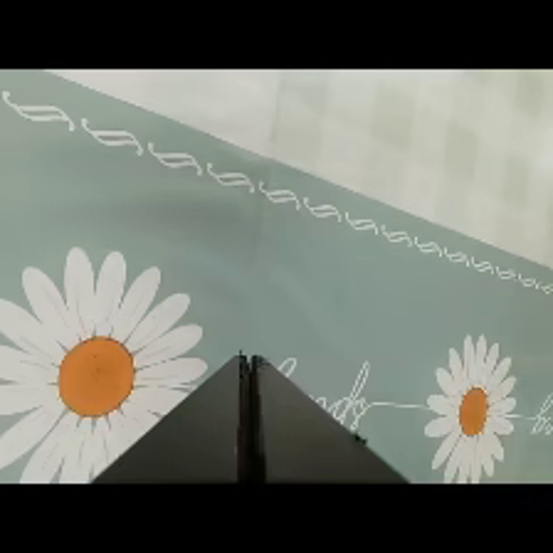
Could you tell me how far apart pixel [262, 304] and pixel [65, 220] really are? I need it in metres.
I get 0.120 metres.
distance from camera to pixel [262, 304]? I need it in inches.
Close to 13.3 inches.
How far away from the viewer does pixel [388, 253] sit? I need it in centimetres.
It's about 40.0 centimetres away.
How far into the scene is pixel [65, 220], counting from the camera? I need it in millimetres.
Its depth is about 269 millimetres.
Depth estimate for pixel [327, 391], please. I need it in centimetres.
Depth: 36.9 centimetres.
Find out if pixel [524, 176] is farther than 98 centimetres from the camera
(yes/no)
No.
